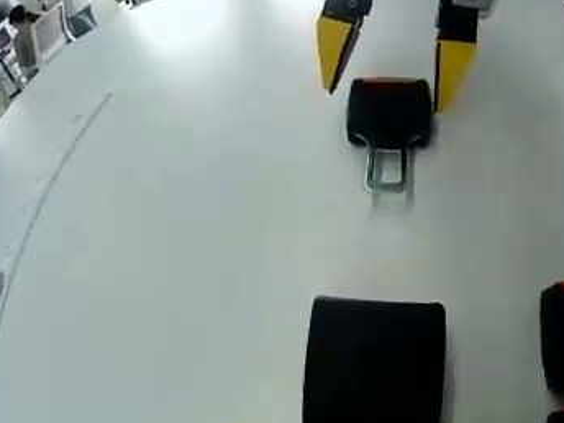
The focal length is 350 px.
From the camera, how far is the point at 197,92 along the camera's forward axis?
0.931ft

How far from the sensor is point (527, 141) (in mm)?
180

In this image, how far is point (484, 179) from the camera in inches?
6.73

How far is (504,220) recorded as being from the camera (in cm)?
15.4

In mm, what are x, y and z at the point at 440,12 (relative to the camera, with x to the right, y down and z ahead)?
(79, -117, 158)

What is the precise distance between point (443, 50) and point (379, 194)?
0.299 ft

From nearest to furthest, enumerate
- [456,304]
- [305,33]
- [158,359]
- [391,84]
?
[456,304] < [158,359] < [391,84] < [305,33]

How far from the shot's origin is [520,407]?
104mm

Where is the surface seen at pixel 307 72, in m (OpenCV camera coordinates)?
(0.015, -0.111, 0.261)

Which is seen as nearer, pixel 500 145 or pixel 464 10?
pixel 464 10

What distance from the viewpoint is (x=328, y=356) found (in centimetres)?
9.9

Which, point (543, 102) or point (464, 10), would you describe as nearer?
point (464, 10)

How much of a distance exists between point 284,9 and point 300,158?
0.250 metres

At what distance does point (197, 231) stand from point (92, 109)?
256mm

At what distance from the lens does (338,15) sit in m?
0.177

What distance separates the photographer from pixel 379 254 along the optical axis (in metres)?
0.161

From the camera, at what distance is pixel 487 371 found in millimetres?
117

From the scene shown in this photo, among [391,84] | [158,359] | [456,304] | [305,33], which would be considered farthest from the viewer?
[305,33]

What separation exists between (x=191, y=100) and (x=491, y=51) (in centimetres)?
25.9

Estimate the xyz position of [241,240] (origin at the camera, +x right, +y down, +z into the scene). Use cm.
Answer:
(-2.2, 1.5, 18.6)

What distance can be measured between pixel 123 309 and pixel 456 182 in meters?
0.203

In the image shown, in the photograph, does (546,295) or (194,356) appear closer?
(546,295)
